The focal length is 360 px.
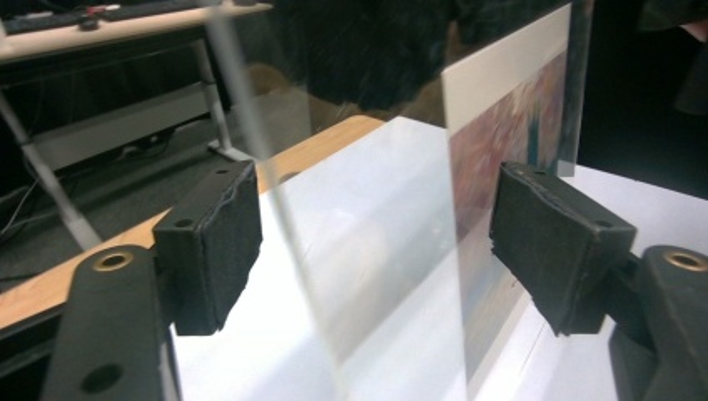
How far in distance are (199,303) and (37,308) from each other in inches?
16.11

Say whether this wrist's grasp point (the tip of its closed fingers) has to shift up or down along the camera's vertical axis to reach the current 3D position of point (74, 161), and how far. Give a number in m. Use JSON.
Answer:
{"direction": "up", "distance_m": 0.157}

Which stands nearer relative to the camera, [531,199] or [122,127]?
[531,199]

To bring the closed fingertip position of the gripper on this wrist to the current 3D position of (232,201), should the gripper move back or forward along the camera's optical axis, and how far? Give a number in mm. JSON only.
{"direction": "back", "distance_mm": 21}

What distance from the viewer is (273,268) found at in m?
0.38

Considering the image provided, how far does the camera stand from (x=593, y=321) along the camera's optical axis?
8.0 centimetres

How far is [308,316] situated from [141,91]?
188.4 centimetres

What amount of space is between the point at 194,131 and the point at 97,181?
63.4cm

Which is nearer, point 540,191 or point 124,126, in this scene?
point 540,191

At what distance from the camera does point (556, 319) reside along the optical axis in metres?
0.08

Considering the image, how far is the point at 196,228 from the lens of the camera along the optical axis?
0.07 m

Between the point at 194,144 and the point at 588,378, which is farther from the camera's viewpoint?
the point at 194,144

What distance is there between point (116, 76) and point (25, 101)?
380 mm

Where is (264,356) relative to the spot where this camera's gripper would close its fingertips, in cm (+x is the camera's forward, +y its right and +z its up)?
(18.7, -7.8, -13.2)

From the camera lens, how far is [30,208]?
5.494ft

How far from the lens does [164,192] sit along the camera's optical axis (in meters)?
1.71

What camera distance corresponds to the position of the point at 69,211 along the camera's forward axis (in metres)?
1.44

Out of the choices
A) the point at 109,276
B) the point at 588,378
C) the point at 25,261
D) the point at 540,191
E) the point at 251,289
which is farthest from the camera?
the point at 25,261

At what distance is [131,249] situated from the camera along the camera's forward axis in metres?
0.07

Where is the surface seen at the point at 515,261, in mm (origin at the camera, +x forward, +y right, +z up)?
(101, 45, -17)

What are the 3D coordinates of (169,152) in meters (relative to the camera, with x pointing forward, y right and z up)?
(2.023, -1.036, 0.269)

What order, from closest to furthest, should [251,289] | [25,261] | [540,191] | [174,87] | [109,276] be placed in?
1. [109,276]
2. [540,191]
3. [251,289]
4. [25,261]
5. [174,87]

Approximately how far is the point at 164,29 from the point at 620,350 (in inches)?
52.12

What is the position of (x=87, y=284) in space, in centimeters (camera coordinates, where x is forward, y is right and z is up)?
(6.4, -4.8, -1.5)

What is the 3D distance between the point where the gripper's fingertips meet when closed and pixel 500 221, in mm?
41

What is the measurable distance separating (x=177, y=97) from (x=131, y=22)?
0.56 m

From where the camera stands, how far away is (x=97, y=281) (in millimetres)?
65
